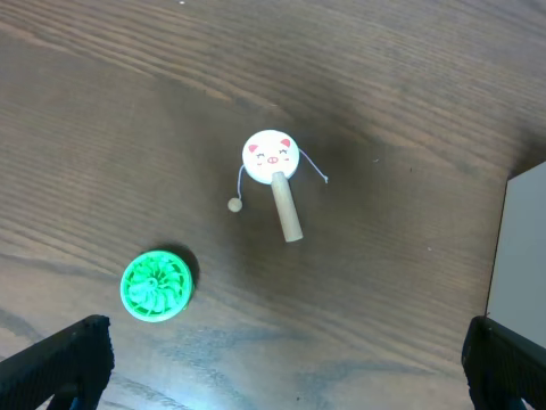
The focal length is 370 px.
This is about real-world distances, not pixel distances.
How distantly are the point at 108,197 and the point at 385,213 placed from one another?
0.240 meters

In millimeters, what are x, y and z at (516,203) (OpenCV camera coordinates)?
(211, -2, 312)

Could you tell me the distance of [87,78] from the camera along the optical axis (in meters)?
0.348

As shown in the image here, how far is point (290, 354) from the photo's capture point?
29.0cm

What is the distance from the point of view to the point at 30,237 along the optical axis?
0.304m

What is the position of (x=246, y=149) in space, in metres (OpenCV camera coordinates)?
(-0.023, -0.048, 0.325)

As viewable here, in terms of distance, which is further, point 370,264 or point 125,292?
point 370,264

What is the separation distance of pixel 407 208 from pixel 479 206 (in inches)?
2.73

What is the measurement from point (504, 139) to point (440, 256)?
0.141 meters

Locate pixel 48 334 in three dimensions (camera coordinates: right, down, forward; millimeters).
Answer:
(-172, 99, 284)

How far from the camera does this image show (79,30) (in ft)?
1.189

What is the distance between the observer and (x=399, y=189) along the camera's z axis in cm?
33.5

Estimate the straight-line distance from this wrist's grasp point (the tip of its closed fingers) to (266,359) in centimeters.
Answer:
21.2

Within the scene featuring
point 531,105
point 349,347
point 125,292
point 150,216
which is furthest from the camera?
point 531,105

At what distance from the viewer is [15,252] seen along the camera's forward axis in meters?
0.300

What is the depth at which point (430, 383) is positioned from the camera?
290mm

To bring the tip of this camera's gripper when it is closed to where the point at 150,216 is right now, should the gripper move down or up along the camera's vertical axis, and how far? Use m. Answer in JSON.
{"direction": "up", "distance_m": 0.024}

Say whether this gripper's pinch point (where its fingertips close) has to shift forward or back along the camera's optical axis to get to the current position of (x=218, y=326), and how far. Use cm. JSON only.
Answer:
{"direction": "forward", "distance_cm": 19.8}

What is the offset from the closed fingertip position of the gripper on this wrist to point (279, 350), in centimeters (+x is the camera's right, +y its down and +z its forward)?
(0.3, 8.1, 19.6)

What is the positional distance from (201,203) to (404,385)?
0.728ft

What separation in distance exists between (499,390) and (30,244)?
333 mm

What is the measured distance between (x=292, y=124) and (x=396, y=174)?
4.20 inches

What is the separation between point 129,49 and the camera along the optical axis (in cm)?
35.9

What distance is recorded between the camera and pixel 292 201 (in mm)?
313

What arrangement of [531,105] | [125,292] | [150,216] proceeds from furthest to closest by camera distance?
1. [531,105]
2. [150,216]
3. [125,292]

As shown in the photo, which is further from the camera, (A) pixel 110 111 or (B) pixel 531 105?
(B) pixel 531 105

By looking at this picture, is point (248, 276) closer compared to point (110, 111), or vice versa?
point (248, 276)
